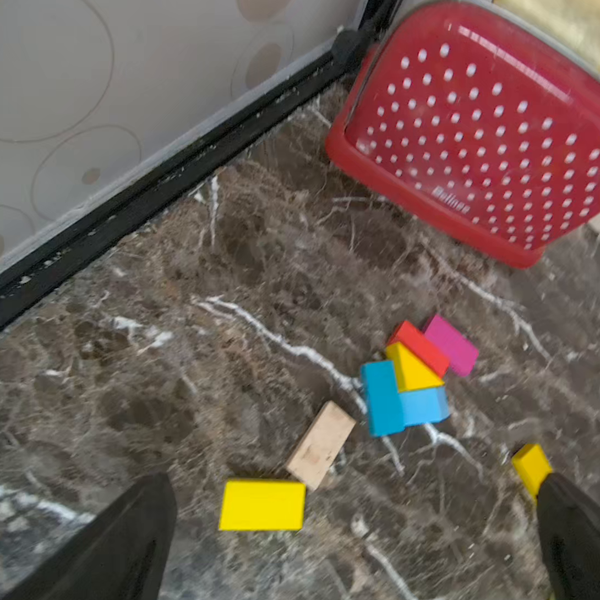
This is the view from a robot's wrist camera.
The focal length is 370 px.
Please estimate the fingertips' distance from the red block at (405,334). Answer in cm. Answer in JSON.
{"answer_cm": 27.1}
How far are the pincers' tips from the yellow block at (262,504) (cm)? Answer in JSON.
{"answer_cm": 22.1}
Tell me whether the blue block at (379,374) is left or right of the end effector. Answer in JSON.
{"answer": "right"}
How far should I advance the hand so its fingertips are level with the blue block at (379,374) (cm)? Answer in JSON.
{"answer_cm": 20.7}
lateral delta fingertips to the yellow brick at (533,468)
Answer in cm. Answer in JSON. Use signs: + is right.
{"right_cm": 18.1}
